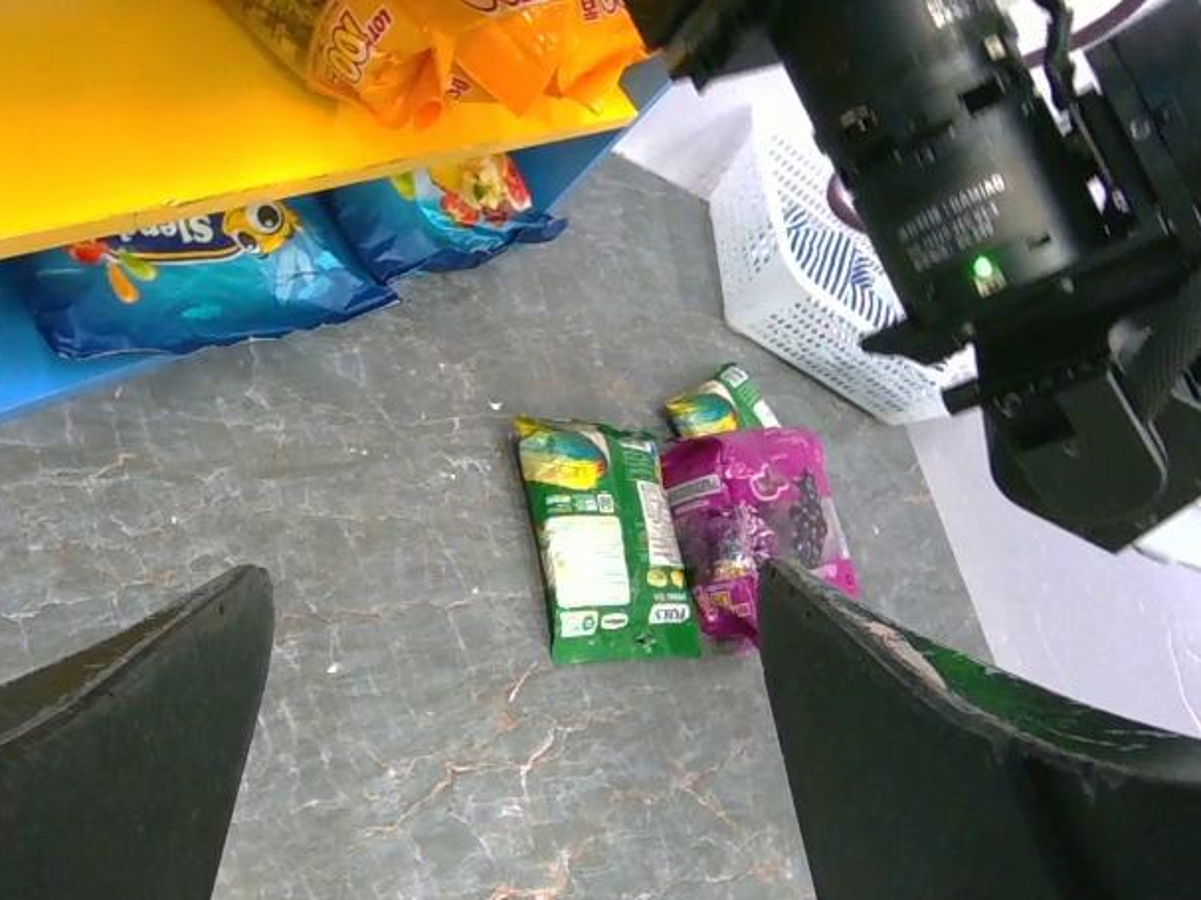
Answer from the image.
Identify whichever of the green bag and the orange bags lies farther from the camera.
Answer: The green bag
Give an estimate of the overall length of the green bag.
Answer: 15.8 cm
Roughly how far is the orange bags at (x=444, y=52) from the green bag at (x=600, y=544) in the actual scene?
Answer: 30.9 cm
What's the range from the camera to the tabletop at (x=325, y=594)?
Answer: 44.3 cm
